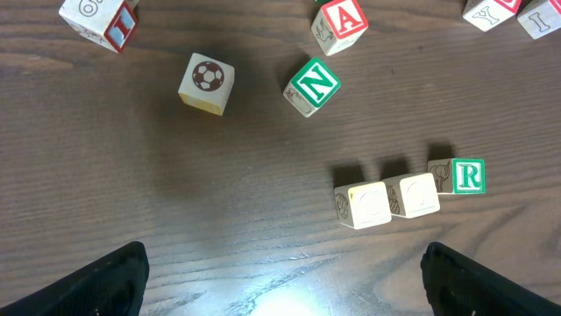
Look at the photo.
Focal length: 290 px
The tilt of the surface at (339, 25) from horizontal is 1 deg.
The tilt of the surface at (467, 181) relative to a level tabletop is 2 deg.
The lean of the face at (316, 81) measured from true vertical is 90 deg.
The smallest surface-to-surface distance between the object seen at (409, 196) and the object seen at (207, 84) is 13.3 cm.
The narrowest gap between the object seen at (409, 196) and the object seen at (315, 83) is 7.6 cm.
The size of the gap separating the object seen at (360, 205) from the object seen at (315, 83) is 5.8 cm.
